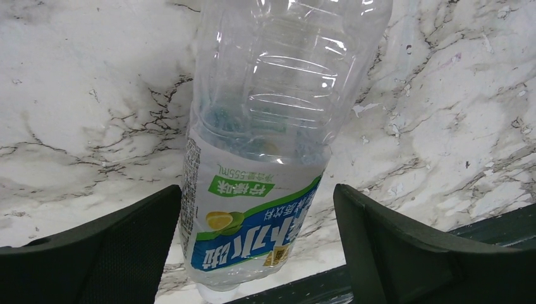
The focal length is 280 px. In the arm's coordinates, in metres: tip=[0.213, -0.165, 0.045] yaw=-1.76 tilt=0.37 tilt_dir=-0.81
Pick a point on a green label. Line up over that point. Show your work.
Green label: pixel (227, 188)
Spot straight below the gripper: (246, 153)
Offset right in the image ≈ -0.016 m
Offset up in the image ≈ 0.023 m (as if seen from straight overhead; perspective puts the point's pixel below the landing spot)
Image right, in the arm's axes = (cos(yaw), sin(yaw)) = (cos(-1.76), sin(-1.76)) = (-0.188, -0.982)
Image up, in the arm's axes = (-sin(yaw), cos(yaw)) = (0.982, -0.188)
Move = offset right · image right + offset up · image up = -0.016 · (-0.188, -0.982) + 0.023 · (0.982, -0.188) = (0.026, 0.011) m
Target = tip + move = (0.213, -0.165) + (0.026, 0.011) = (0.239, -0.154) m
Length of the move = √(0.026² + 0.011²) = 0.028 m
Lined up already (within 0.02 m)? 0.028 ≥ 0.02, so no
